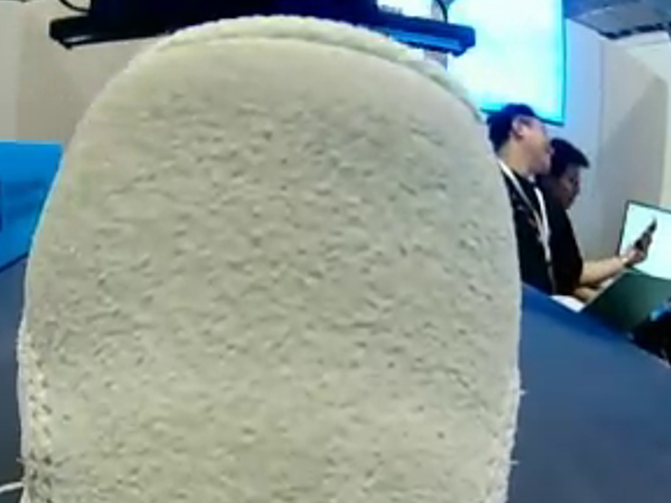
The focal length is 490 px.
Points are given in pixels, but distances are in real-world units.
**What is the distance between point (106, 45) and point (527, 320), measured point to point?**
approximately 247.8 centimeters

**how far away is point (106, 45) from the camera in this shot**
approximately 221.1 centimeters

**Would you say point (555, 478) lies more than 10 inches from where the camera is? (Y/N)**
N

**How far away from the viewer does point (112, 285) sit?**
approximately 5.2 centimeters

